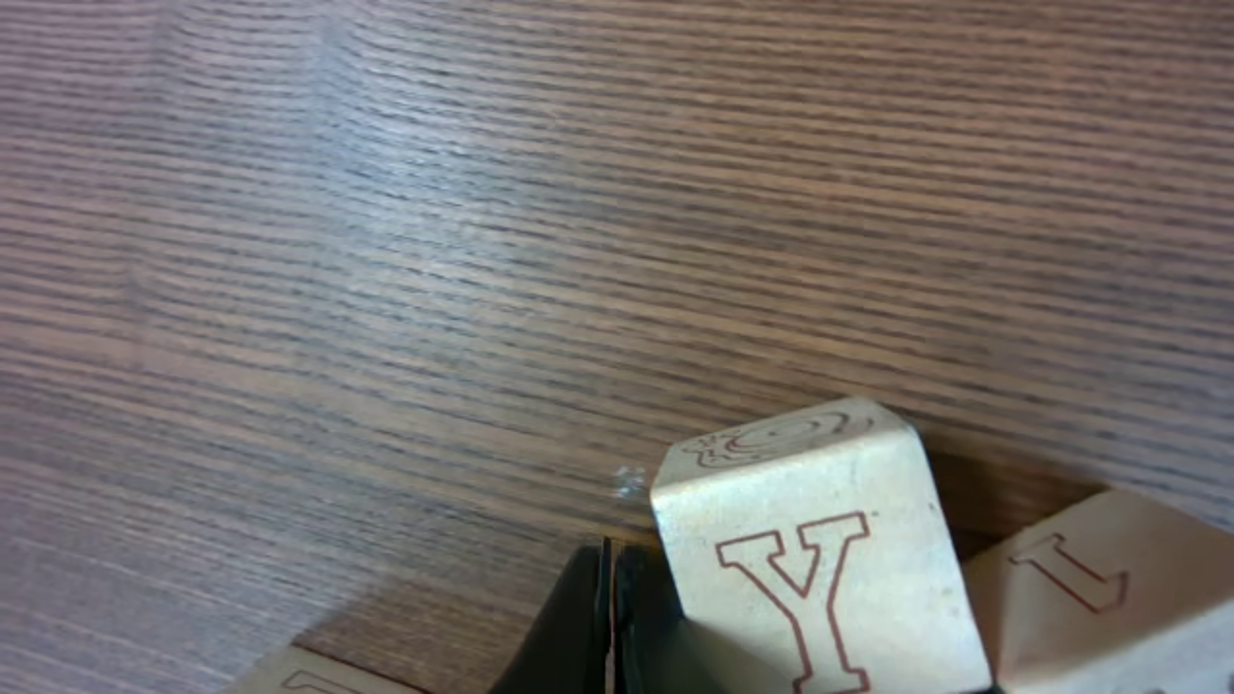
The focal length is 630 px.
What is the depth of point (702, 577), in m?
0.07
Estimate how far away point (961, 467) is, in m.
0.09
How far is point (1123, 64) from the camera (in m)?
0.09
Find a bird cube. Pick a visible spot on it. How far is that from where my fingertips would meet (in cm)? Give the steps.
Where the fingertips would meet: pixel (609, 574), depth ≈ 9.5 cm
Bird cube: pixel (795, 498), depth ≈ 6.9 cm
Forward = object depth - fingertip depth = 6.9 - 9.5 = -2.6 cm
Right of the fingertips ≈ 2.1 cm
Down from the fingertips ≈ -1.8 cm
Straight-line distance = √(forward² + right² + down²) = √((-2.6)² + 2.1² + (-1.8)²) = 3.8 cm
